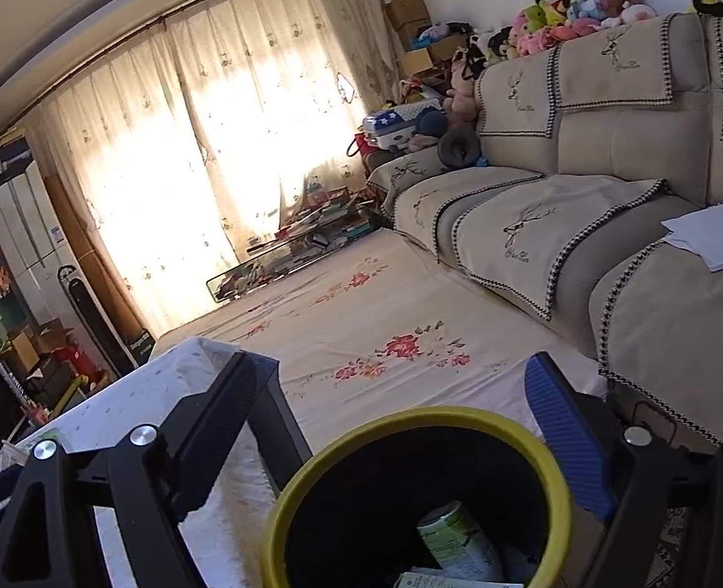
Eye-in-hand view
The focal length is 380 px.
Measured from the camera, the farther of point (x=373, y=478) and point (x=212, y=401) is point (x=373, y=478).
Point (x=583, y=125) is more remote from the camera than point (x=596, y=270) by 42.8 centimeters.
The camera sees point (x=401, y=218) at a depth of 197.3 centimeters.
